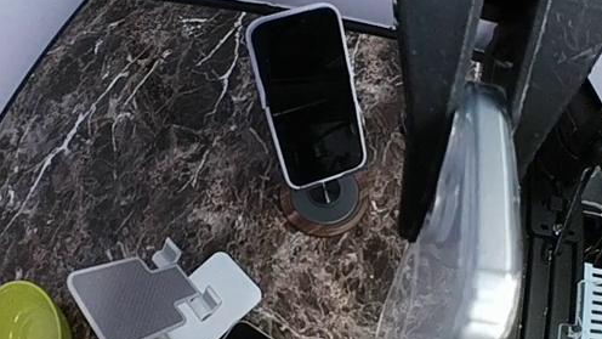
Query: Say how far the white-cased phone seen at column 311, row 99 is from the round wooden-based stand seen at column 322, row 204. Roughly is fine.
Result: 5 in
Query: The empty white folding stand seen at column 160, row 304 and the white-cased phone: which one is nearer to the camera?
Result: the empty white folding stand
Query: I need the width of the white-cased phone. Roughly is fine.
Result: 3 in
